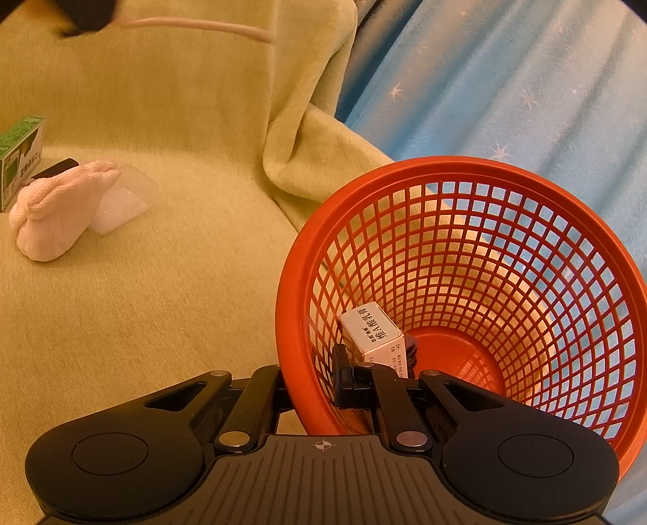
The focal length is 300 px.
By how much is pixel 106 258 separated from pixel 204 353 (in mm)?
159

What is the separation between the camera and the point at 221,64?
1.165 feet

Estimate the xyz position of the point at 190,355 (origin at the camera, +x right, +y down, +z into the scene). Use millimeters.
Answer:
(-119, 63, 257)

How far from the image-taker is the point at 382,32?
0.467m

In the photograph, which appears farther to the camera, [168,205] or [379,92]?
[379,92]

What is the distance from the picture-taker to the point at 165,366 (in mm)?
232

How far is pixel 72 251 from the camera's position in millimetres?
248

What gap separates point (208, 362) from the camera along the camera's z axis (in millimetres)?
262

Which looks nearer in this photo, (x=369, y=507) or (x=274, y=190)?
(x=369, y=507)

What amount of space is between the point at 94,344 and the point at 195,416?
8.41 inches

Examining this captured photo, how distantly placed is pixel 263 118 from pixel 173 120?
143mm

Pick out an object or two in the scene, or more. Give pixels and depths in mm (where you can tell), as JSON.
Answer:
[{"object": "green box", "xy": [17, 155]}, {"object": "blue star-patterned curtain", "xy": [505, 81], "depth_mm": 363}, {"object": "rolled white sock", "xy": [56, 210]}, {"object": "clear plastic case", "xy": [125, 201]}, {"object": "white box", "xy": [372, 335]}]

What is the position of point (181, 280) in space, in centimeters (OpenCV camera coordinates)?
(-15.7, -0.8, 31.8)

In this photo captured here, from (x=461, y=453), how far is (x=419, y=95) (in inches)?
24.86

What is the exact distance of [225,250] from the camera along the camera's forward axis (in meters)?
0.376

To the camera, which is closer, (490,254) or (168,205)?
(490,254)

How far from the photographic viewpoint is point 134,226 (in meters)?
0.328

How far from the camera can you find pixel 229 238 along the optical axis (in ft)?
1.277
